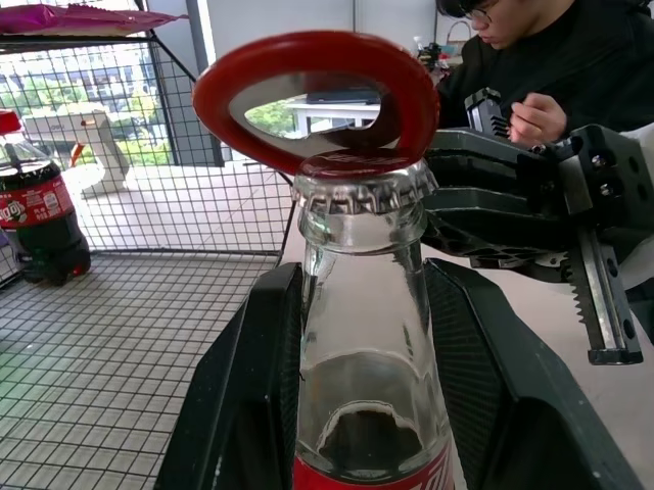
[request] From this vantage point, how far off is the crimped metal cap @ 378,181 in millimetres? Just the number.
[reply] 77
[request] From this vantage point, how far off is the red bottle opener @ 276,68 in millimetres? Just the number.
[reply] 54
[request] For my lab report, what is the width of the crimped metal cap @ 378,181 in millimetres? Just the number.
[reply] 12
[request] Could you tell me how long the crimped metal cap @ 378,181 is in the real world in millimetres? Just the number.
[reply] 31
